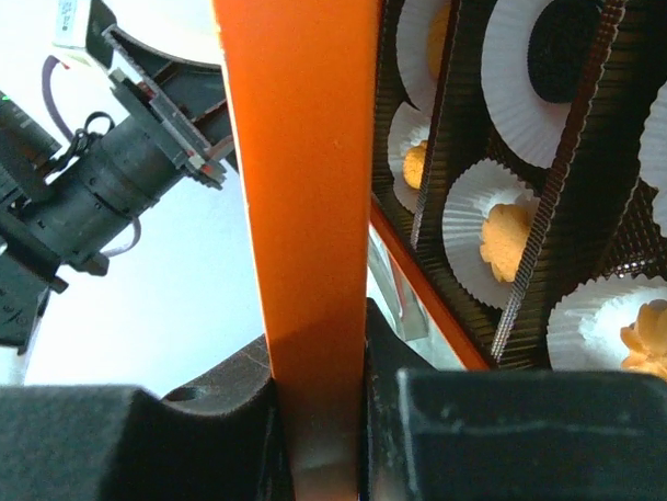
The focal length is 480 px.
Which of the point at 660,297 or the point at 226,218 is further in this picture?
the point at 226,218

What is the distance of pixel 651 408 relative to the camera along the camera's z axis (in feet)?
0.104

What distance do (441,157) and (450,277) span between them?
74 mm

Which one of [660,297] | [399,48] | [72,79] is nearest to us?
[660,297]

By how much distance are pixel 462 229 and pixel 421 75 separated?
0.119 meters

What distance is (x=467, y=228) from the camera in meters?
0.284

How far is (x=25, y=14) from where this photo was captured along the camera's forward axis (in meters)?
0.632

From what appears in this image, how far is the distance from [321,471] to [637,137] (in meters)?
0.158

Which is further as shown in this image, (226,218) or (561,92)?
(226,218)

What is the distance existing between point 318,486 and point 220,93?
0.269 metres

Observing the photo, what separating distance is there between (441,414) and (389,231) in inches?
12.20

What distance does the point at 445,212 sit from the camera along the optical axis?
0.946 feet

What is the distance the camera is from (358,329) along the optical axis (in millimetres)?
79

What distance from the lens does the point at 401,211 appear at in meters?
0.353

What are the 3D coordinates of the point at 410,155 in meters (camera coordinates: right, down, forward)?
(0.058, -0.071, 0.353)

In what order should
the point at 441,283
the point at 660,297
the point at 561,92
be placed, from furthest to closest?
the point at 441,283, the point at 561,92, the point at 660,297

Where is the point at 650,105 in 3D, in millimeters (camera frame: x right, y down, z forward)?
(112, -51, 160)

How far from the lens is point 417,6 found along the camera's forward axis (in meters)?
0.312

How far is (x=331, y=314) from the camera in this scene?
76 millimetres

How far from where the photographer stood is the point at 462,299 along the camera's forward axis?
0.275m

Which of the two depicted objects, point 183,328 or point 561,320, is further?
point 183,328

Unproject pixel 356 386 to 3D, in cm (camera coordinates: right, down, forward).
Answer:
(0.4, 2.5, 8.7)

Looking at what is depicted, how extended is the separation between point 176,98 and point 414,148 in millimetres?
168
